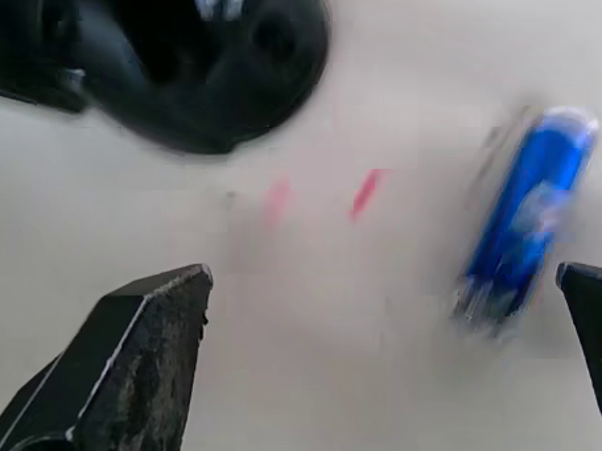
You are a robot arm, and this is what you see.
how far the surface at (416, 182) from the surface at (473, 364)
Answer:
4.2 cm.
is the surface at (473, 364) closer than 5.2 cm to the camera
Answer:
No.
From the surface at (131, 447), how far is the surface at (498, 79)?
Answer:
10.6 cm.
I need to know if the surface at (131, 447) is closer than 10 cm to the camera.
Answer:
Yes.
Please tell me whether the surface at (321, 261) or the surface at (132, 433) is farther from the camera.
Answer:
The surface at (321, 261).
Tell me how far it is between the surface at (132, 433) and the surface at (321, 261).
Answer:
5.9 cm.
